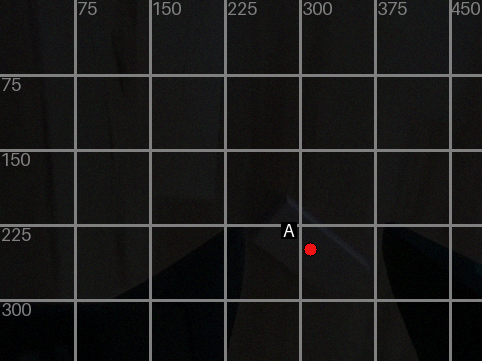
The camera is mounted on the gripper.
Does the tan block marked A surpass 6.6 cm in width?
no
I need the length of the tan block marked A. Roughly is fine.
6 cm
